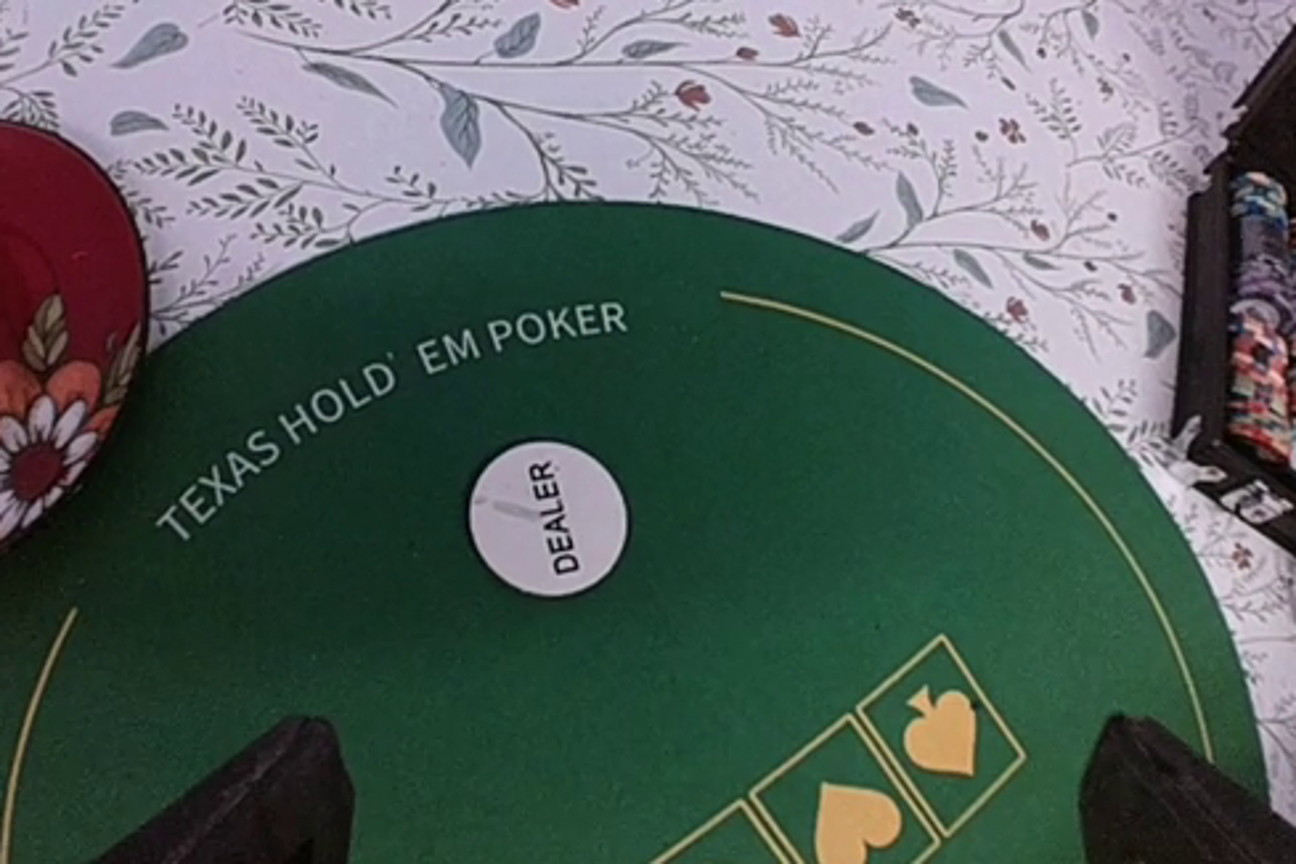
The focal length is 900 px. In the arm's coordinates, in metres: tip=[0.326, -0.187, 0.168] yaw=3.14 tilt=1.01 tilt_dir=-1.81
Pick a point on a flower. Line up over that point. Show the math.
Flower: pixel (17, 451)
Where the gripper would land: (517, 782)
Error right in the image: about -0.159 m
Error up in the image: about 0.069 m
Image right, in the arm's axes = (cos(yaw), sin(yaw)) = (cos(3.14), sin(3.14)) = (-1.000, 0.002)
Image up, in the arm's axes = (-sin(yaw), cos(yaw)) = (-0.002, -1.000)
Move = error right * image right + error up * image up = -0.159 * (-1.000, 0.002) + 0.069 * (-0.002, -1.000) = (0.159, -0.069) m
New position = tip + move = (0.326, -0.187) + (0.159, -0.069) = (0.485, -0.256) m
Length of the move = sqrt(0.159^2 + (-0.069)^2) = 0.173 m
Lined up before the move (within 0.02 m)? 0.173 >= 0.02, so no
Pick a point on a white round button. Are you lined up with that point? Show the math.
White round button: pixel (547, 512)
Where the gripper would land: (517, 782)
Error right in the image: about 0.004 m
Error up in the image: about 0.079 m
Image right, in the arm's axes = (cos(yaw), sin(yaw)) = (cos(3.14), sin(3.14)) = (-1.000, 0.002)
Image up, in the arm's axes = (-sin(yaw), cos(yaw)) = (-0.002, -1.000)
Move = error right * image right + error up * image up = 0.004 * (-1.000, 0.002) + 0.079 * (-0.002, -1.000) = (-0.004, -0.079) m
New position = tip + move = (0.326, -0.187) + (-0.004, -0.079) = (0.322, -0.266) m
Length of the move = sqrt((-0.004)^2 + (-0.079)^2) = 0.079 m
Lined up (within 0.02 m)? 0.079 >= 0.02, so no
